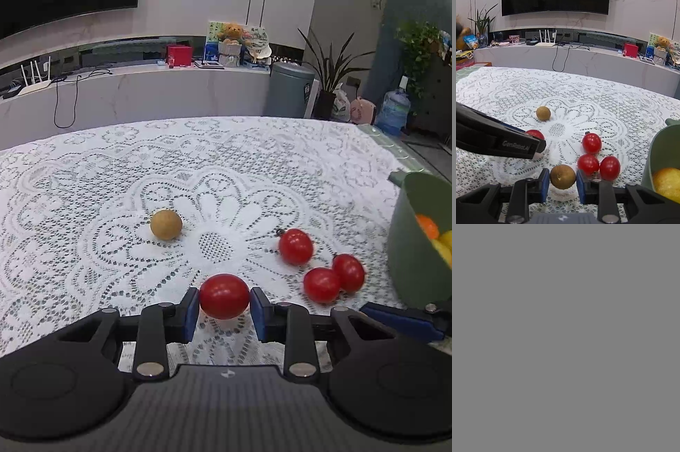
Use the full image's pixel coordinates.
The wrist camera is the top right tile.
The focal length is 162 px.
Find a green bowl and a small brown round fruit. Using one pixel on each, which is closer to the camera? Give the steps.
Green bowl: at (673, 144), depth: about 18.4 cm
Small brown round fruit: at (563, 176), depth: about 13.8 cm
Depths: 13.8 < 18.4
Closer to the camera: small brown round fruit
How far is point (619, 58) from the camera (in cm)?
130.0
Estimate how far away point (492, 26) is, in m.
1.649
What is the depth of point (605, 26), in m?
1.343
